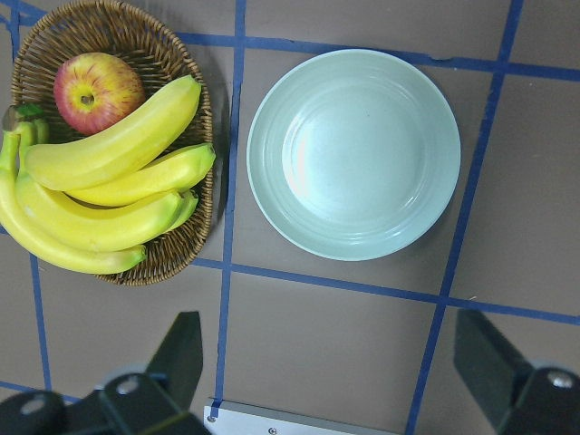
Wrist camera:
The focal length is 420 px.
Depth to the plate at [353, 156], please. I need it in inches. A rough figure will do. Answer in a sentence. In this image, the depth of the plate at [353, 156] is roughly 16 inches.
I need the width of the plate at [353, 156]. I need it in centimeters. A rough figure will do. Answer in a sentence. The estimated width of the plate at [353, 156] is 20 centimeters.
